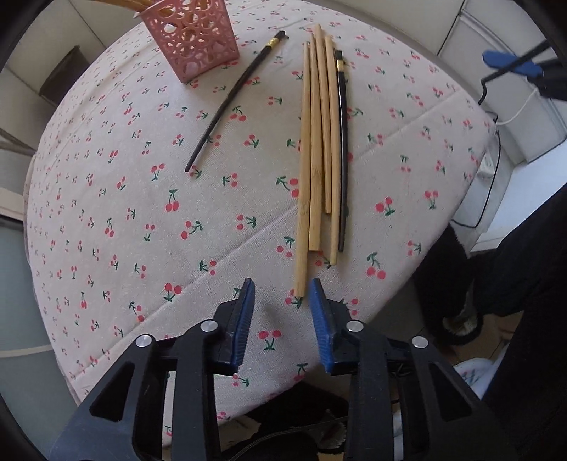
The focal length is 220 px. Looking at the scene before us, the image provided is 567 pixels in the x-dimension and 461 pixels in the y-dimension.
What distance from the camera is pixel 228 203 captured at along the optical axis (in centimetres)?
14.5

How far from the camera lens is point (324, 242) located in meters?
0.14

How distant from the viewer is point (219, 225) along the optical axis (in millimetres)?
143

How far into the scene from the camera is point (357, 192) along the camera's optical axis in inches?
5.51

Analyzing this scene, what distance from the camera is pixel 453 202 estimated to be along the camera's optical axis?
134 millimetres

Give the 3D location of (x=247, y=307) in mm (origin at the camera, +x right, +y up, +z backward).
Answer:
(-16, -34, -94)

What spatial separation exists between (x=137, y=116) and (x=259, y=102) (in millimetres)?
137

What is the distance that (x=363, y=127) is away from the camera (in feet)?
0.49

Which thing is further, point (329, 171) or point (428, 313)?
point (428, 313)

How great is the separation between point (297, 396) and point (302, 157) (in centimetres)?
37.2

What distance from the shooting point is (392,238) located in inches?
5.26

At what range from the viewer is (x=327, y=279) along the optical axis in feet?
0.43

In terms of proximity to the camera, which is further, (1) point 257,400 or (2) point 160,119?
(2) point 160,119

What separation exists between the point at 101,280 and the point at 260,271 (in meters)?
0.15

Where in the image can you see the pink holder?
(193, 39)

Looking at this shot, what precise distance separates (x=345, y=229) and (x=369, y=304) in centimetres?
5.1

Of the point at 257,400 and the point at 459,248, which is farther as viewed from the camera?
the point at 459,248

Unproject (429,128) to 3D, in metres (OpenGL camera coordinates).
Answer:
(0.128, 0.090, -0.145)
